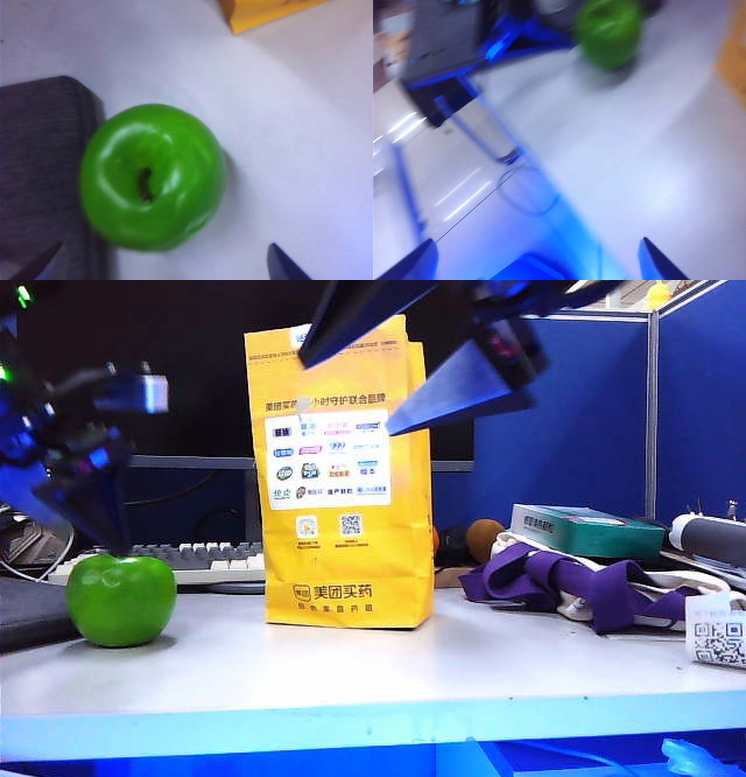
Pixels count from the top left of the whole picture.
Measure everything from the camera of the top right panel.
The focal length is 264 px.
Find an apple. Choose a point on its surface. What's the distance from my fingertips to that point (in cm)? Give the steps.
Where the fingertips would meet: pixel (538, 242), depth ≈ 9.6 cm
Apple: pixel (609, 32), depth ≈ 28.7 cm
Forward = object depth - fingertip depth = 28.7 - 9.6 = 19.1 cm
Right of the fingertips ≈ 6.0 cm
Down from the fingertips ≈ -15.1 cm
Distance = √(forward² + right² + down²) = √(19.1² + 6.0² + (-15.1)²) = 25.1 cm
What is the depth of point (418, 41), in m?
0.433
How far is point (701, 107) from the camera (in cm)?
28.8
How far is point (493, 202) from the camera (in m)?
1.148
